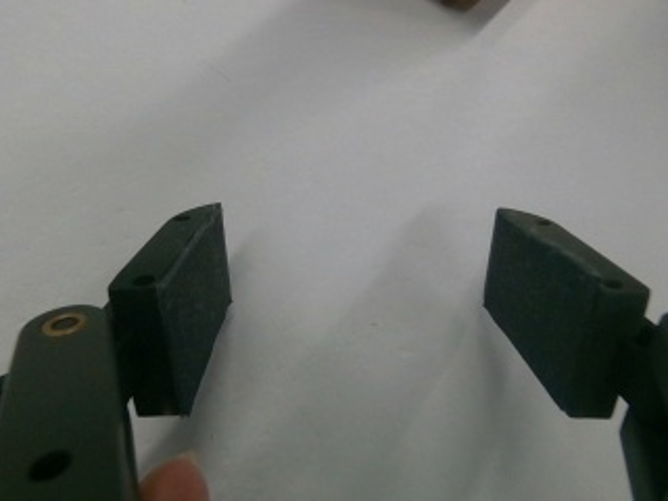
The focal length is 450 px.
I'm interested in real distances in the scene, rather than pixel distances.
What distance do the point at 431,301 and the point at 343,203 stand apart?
0.035 meters

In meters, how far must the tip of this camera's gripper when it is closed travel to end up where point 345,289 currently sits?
0.015

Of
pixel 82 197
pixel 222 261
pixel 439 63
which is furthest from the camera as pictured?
pixel 439 63

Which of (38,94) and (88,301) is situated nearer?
(88,301)

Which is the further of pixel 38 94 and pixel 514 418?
pixel 38 94

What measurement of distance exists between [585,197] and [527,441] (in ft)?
0.238

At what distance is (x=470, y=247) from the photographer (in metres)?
0.122

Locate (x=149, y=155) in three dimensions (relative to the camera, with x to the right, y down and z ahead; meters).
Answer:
(-0.051, -0.026, 0.123)

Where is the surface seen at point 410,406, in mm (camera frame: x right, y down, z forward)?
(17, 35, 103)

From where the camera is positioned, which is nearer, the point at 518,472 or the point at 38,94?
the point at 518,472

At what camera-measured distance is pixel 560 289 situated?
0.246 ft

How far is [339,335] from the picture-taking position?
10.8 centimetres

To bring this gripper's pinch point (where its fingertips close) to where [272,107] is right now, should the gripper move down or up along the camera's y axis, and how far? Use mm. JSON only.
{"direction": "up", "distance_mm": 38}

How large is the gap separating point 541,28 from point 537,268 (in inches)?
4.79

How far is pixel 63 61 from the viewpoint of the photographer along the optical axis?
0.133 metres

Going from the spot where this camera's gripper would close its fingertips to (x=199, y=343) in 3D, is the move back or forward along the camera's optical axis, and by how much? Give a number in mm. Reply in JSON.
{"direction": "back", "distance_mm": 26}

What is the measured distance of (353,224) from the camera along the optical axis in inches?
4.75

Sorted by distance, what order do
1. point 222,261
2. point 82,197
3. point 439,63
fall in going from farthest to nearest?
point 439,63, point 82,197, point 222,261

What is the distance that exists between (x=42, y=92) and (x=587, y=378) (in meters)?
0.150

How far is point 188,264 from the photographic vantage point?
77mm

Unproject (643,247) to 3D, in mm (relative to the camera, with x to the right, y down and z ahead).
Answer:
(87, -1, 128)

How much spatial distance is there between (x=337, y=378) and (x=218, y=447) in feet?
0.096

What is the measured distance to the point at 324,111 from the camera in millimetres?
135

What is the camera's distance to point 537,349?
3.23 inches

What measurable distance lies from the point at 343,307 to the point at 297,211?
0.094 feet

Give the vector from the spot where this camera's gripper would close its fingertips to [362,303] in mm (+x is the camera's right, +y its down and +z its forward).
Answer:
(4, 18, 4)

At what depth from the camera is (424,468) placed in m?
0.098
